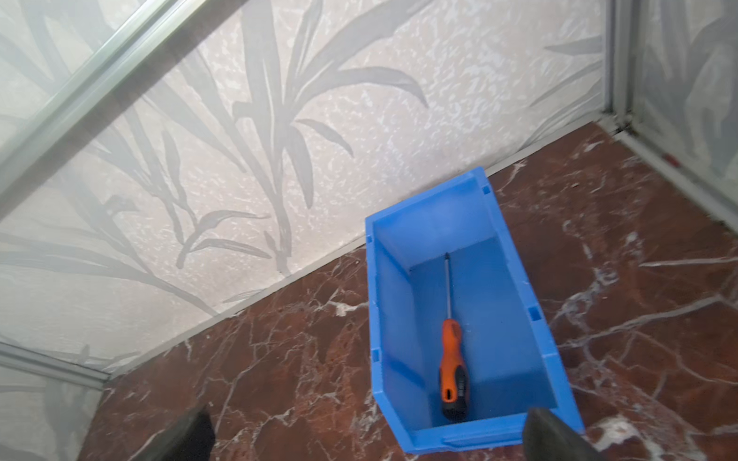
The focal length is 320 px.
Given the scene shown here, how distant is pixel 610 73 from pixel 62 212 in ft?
2.68

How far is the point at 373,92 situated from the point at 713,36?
35.1cm

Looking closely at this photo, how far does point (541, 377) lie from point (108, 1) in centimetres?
57.0

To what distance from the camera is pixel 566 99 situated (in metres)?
0.47

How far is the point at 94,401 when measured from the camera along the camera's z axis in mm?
762

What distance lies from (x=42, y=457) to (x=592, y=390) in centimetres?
101.8

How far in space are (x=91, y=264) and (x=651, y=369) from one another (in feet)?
2.61

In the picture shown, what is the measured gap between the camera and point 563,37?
1.367 ft

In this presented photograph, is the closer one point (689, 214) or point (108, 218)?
point (689, 214)

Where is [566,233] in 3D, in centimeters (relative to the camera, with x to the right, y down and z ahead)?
(23.8, 0.4, 38.5)

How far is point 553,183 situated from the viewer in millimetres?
430

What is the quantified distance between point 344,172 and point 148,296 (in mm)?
471

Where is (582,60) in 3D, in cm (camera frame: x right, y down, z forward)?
(28.8, -21.5, 43.8)

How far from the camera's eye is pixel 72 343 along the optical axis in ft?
2.26

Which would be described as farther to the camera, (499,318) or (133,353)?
(133,353)

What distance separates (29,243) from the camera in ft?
1.65

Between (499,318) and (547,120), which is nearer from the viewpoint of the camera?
(499,318)

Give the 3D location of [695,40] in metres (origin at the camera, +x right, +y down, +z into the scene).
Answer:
(0.340, -0.185, 0.339)

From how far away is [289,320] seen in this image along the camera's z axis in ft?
1.78

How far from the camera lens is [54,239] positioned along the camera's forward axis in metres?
0.51

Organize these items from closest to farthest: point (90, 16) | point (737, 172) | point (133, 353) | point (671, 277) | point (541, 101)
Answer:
point (671, 277) → point (90, 16) → point (737, 172) → point (541, 101) → point (133, 353)

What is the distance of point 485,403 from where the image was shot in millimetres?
328

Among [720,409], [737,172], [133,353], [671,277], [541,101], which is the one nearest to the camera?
[720,409]
